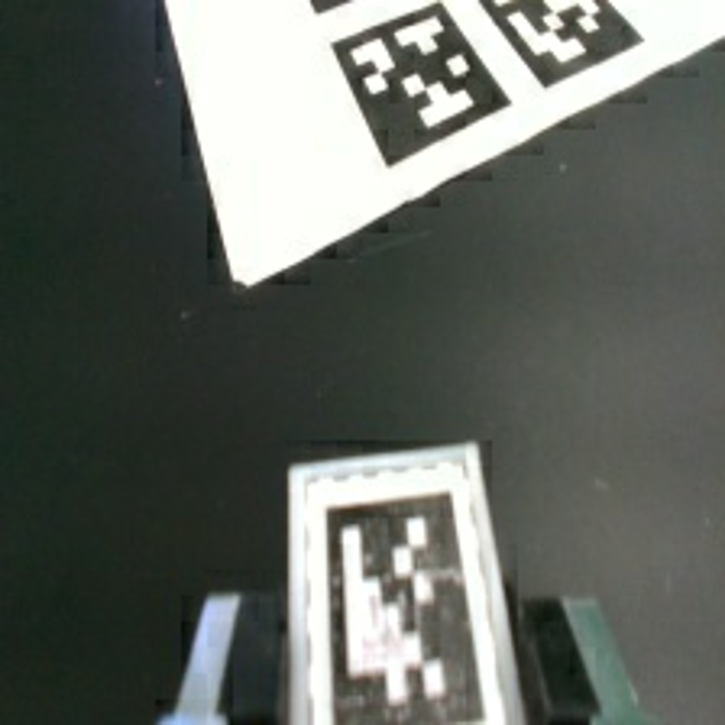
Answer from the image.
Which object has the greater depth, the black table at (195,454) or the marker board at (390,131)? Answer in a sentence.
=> The marker board lies farther out.
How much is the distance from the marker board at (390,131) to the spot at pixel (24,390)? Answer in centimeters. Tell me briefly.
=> Just about 11.3 cm.
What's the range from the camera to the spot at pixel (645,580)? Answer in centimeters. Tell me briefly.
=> Maybe 10.6 cm.
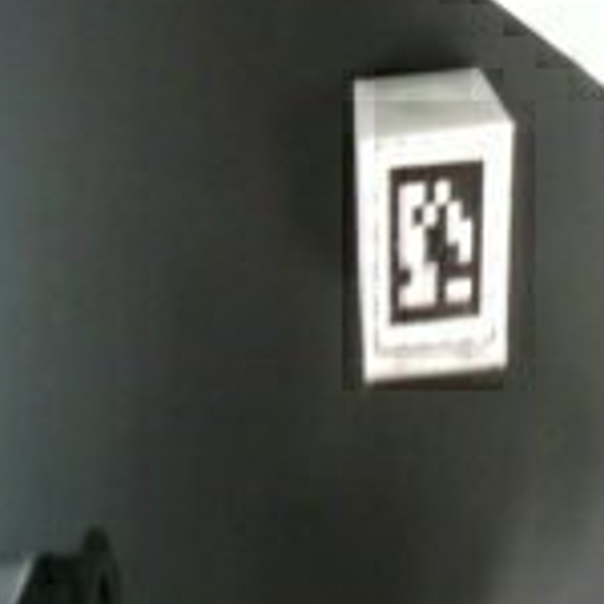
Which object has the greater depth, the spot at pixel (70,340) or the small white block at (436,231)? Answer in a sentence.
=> The spot at pixel (70,340) lies farther out.
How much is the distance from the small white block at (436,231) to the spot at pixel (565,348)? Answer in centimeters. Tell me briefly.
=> Just about 5.9 cm.
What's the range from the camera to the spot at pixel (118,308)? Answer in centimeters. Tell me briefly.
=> Maybe 16.9 cm.
